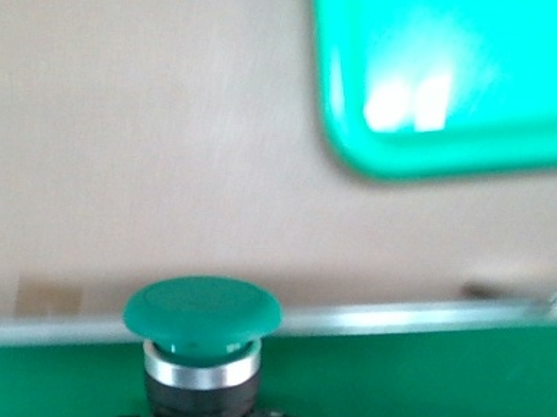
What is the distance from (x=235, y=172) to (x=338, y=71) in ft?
0.202

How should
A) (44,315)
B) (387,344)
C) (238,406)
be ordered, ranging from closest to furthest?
(238,406)
(387,344)
(44,315)

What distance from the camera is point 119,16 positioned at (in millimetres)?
249

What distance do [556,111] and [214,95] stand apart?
0.493 ft

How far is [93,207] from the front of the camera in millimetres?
249

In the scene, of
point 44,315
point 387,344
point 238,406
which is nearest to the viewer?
point 238,406

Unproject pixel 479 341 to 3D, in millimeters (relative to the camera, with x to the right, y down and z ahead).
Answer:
(65, 43, 180)

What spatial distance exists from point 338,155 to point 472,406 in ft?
0.390

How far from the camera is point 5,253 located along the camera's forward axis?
0.812 feet

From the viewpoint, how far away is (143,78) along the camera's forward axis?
24.9cm

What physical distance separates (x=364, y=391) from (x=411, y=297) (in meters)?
0.083

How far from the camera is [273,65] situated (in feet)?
0.821

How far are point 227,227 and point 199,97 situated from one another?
0.193ft

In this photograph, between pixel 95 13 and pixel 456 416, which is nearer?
pixel 456 416

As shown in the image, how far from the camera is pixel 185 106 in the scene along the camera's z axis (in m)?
0.250

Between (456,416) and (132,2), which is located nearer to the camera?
(456,416)

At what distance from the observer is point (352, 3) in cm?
24.8

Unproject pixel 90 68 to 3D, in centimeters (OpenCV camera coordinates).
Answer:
(-8.4, -6.2, 24.8)

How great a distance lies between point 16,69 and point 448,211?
0.665ft

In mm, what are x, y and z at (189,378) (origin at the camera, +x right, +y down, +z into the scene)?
(-21, 40, 127)

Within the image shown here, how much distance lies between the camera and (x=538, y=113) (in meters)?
0.253

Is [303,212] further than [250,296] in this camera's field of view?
Yes

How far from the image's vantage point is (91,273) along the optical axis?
24.9 cm
